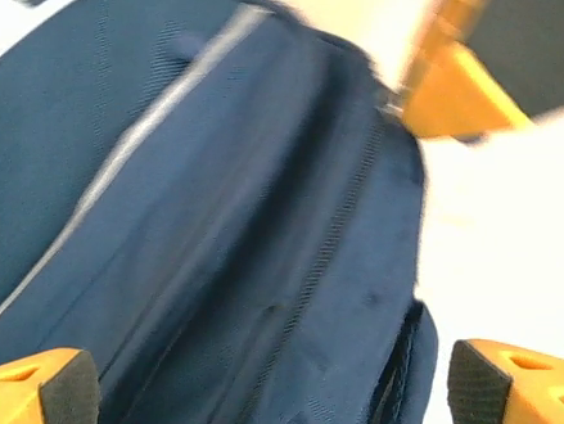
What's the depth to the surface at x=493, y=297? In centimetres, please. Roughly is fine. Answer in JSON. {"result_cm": 33}
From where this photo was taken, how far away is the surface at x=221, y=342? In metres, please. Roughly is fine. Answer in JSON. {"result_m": 0.16}
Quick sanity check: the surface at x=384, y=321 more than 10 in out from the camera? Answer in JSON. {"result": false}
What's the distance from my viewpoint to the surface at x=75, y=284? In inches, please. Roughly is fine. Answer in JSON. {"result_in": 6}
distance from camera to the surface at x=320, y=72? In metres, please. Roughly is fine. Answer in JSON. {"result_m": 0.19}
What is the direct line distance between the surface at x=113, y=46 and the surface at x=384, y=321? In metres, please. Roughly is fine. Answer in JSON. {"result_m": 0.17}
